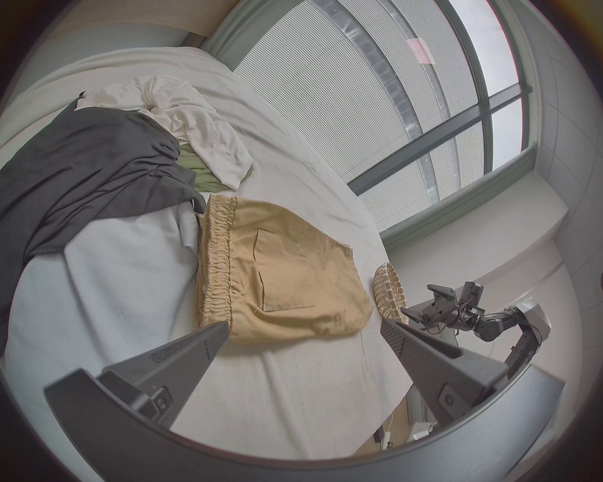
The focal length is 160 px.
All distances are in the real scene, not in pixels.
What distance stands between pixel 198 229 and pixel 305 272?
19.5 centimetres

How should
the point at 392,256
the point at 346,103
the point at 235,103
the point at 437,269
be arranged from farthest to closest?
the point at 392,256 → the point at 437,269 → the point at 346,103 → the point at 235,103

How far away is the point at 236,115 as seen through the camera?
1.304ft

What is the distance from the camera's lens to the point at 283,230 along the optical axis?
0.28 meters

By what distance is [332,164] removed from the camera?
128.9cm

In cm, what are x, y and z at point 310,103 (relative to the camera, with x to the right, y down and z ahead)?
(6.6, -93.7, 89.7)

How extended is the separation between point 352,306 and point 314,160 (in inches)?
29.69

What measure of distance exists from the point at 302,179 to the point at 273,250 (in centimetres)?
38.1

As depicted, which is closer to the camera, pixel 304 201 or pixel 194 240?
pixel 194 240

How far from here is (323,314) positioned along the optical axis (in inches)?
10.41

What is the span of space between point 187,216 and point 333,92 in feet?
4.05

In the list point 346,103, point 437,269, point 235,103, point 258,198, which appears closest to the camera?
point 258,198

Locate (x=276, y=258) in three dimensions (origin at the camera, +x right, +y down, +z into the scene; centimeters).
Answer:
(-3.8, 2.7, 25.3)

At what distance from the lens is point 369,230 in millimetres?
1059

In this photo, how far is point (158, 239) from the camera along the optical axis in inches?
5.51

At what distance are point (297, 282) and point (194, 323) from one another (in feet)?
0.54

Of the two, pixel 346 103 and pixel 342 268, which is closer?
pixel 342 268

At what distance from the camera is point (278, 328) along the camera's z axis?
0.20m

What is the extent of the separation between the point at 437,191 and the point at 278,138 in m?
1.76

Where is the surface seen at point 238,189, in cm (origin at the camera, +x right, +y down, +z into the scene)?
(-12.2, -10.1, 29.7)

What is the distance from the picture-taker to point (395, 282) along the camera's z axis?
2.345 feet

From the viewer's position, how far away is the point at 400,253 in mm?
1843
